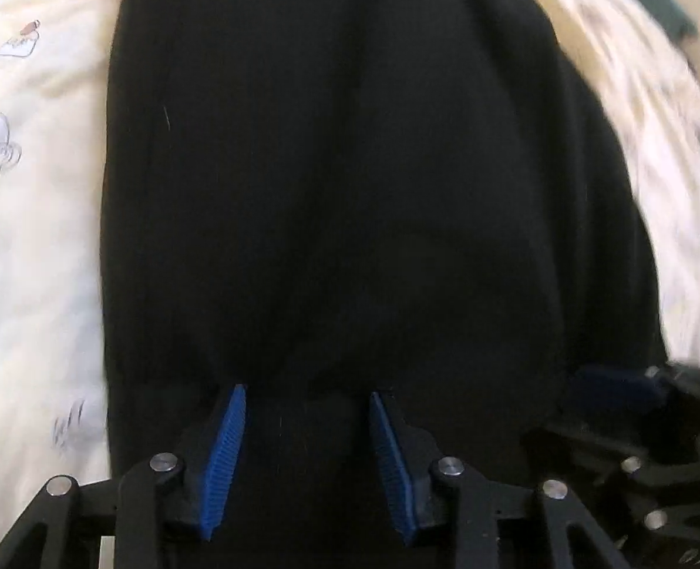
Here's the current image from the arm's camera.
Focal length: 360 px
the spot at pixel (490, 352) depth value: 15.2 centimetres.
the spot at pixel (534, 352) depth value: 16.3 centimetres.
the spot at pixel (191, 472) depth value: 6.9 centimetres.
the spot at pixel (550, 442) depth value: 12.0 centimetres.
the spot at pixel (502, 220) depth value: 15.2 centimetres.
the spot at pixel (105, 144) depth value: 11.9 centimetres.
